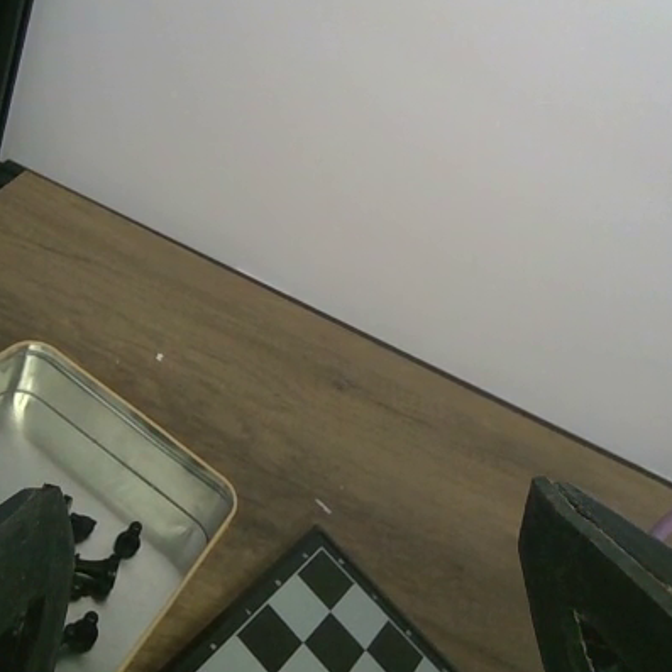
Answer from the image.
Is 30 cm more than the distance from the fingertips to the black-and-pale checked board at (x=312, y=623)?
nope
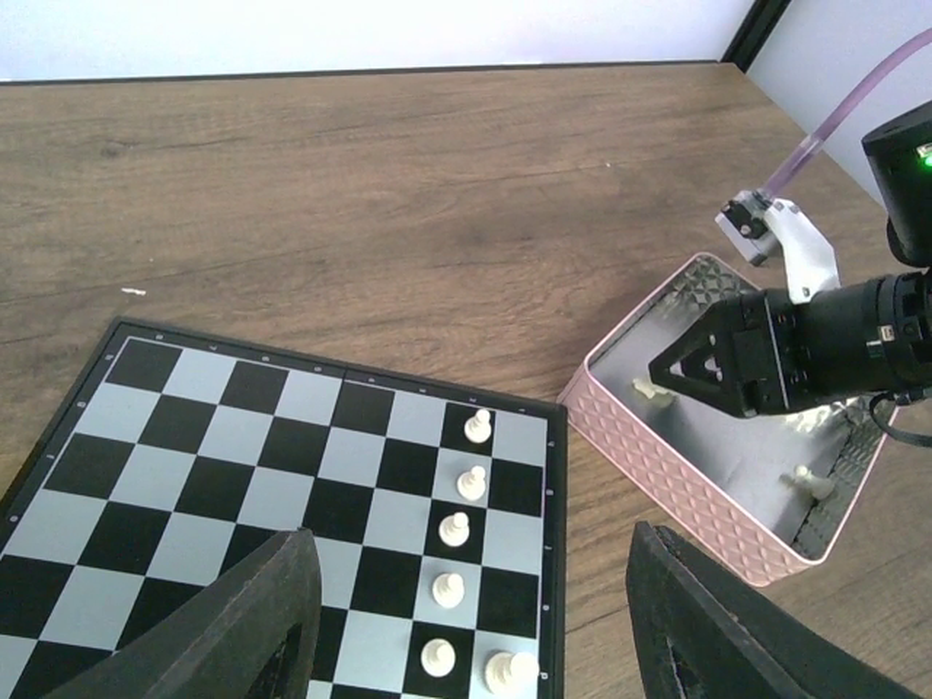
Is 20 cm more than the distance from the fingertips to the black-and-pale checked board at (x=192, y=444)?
nope
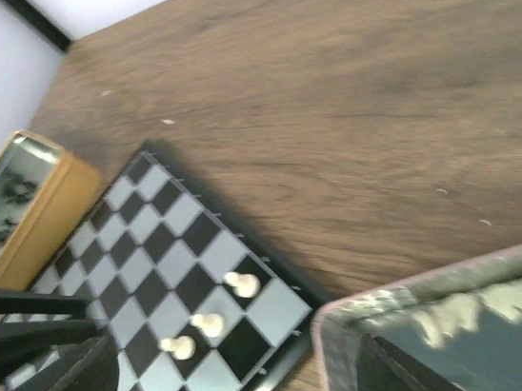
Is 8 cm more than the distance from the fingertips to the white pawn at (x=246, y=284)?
nope
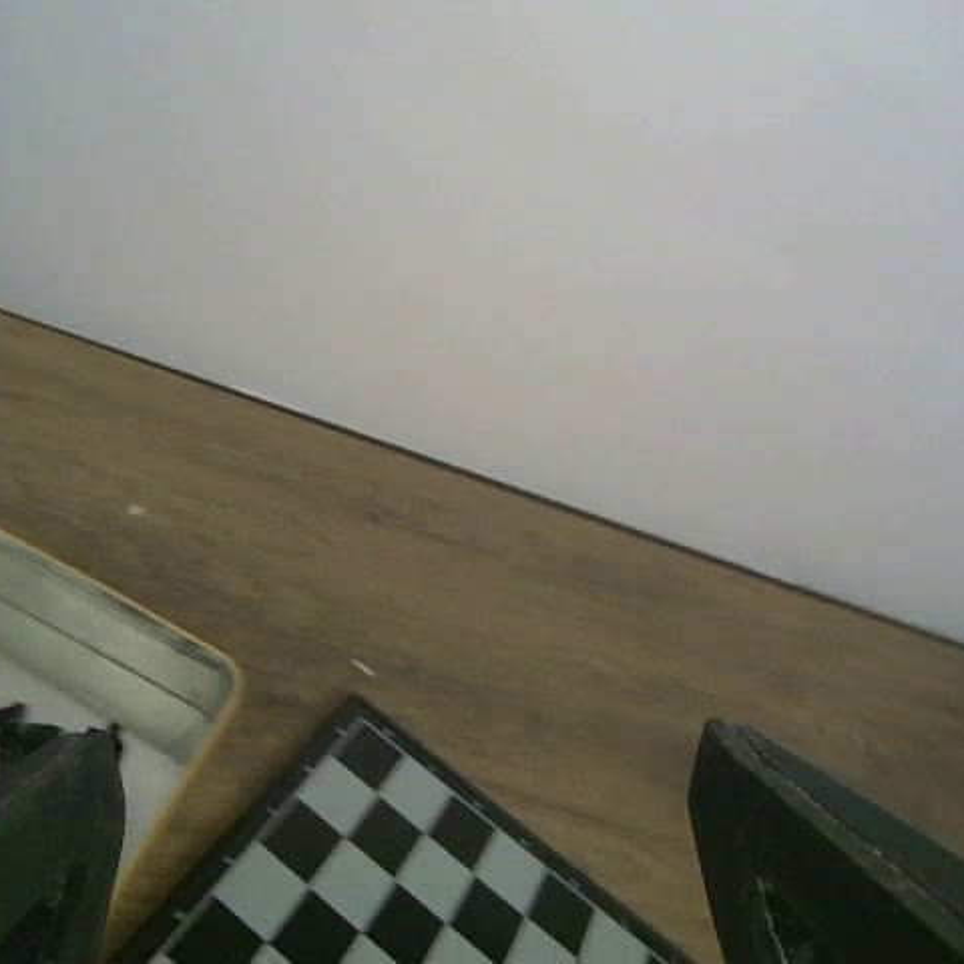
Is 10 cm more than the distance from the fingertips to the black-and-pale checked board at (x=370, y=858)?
nope
